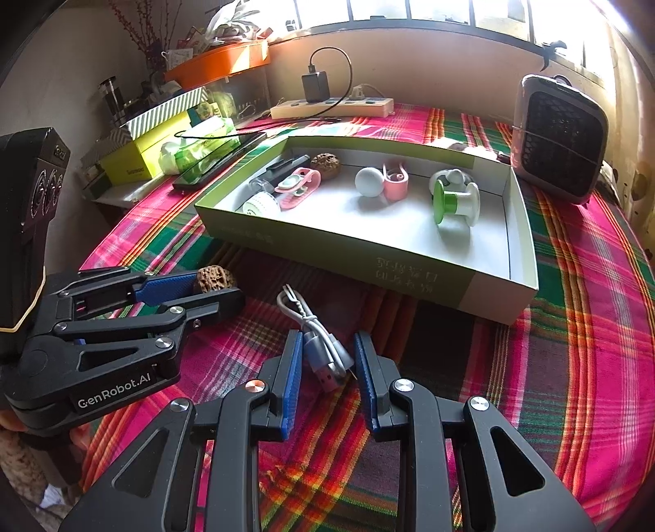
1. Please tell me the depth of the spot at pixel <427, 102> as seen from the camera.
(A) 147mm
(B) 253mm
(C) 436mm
C
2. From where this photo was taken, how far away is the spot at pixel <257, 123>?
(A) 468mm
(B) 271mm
A
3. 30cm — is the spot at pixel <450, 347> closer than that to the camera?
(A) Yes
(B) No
A
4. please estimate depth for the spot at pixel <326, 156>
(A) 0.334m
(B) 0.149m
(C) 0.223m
C
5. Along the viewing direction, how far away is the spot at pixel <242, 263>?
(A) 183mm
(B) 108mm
A
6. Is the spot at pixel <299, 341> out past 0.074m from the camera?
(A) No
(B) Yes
B
